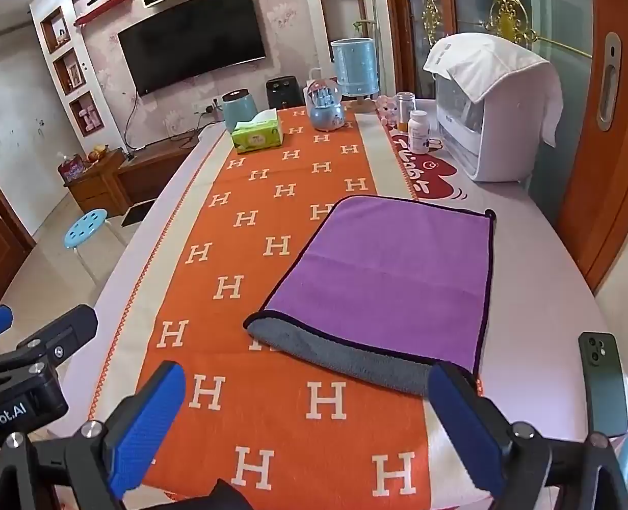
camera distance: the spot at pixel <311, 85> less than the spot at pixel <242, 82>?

Yes

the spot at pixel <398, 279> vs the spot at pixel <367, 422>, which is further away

spot at pixel <398, 279>

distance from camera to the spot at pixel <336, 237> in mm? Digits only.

511

